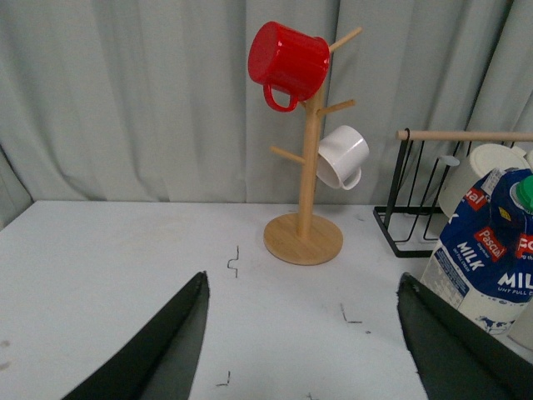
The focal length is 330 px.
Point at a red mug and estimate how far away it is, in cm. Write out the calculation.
Position in the image: (287, 60)
Edge pixels: (272, 108), (298, 31)
Size in the image = √((298 − 272)² + (108 − 31)²) = 81 px
Real size ≈ 8.2 cm
Depth = focal length × real size ÷ size in the image = 330 × 8.2 ÷ 81 = 33.4 cm
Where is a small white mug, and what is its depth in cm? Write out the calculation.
Position in the image: (343, 150)
Edge pixels: (330, 187), (351, 128)
Size in the image = √((351 − 330)² + (187 − 128)²) = 63 px
Real size ≈ 9.0 cm
Depth = focal length × real size ÷ size in the image = 330 × 9.0 ÷ 63 = 47.1 cm
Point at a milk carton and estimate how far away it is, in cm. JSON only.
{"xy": [480, 267], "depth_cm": 30.2}
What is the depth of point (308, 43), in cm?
34.9
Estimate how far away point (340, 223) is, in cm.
58.1
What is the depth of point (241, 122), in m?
0.518
